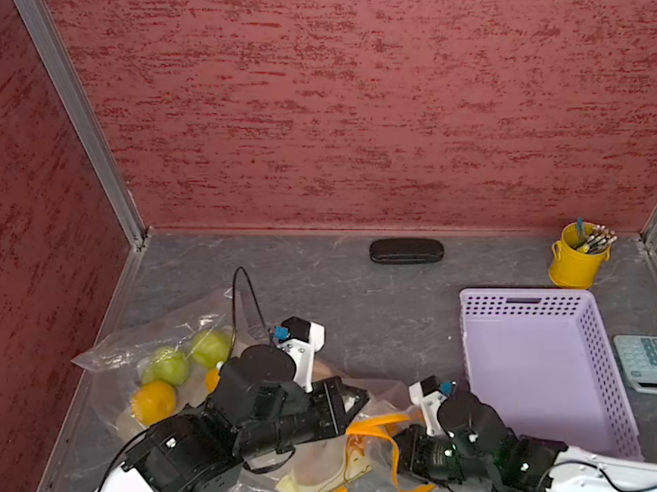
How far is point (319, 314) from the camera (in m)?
1.091
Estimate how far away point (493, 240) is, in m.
1.230
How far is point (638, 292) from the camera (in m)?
1.144
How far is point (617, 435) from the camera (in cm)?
90.2
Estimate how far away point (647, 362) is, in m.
1.006
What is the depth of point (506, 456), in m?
0.647
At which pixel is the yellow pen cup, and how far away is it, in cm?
(576, 260), 107.5 cm
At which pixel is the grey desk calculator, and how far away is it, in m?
(652, 365), 1.001 m
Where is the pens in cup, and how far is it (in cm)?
(591, 238), 99.7 cm
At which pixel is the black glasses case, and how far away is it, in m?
(390, 248), 1.181 m
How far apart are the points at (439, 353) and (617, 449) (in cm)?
34.2
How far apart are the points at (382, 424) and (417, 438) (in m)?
0.072
